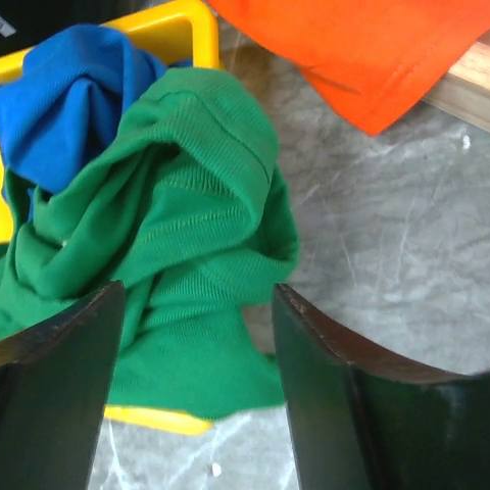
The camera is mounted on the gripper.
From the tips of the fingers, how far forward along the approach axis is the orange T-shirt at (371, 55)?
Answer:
11.2 centimetres
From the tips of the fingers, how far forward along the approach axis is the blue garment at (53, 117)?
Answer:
12.7 centimetres
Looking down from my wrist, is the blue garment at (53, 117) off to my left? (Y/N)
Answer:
Y
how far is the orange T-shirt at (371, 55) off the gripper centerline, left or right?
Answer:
right: 8.2 centimetres
